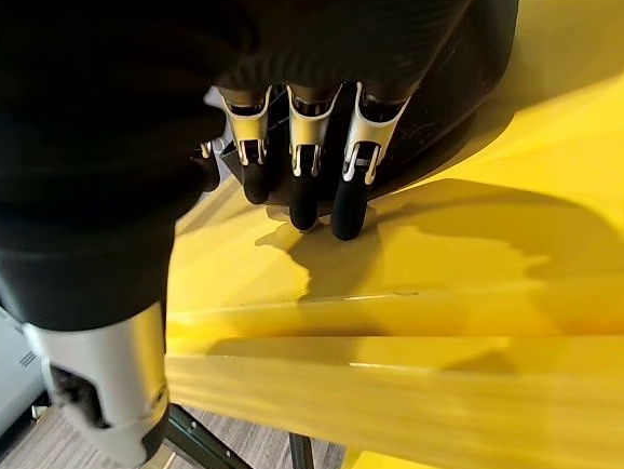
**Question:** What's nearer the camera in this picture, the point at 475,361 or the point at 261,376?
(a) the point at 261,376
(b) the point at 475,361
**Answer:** b

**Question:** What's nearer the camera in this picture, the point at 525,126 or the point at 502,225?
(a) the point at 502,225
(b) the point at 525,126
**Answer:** a

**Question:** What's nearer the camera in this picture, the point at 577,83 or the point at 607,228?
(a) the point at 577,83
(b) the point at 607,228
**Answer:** b

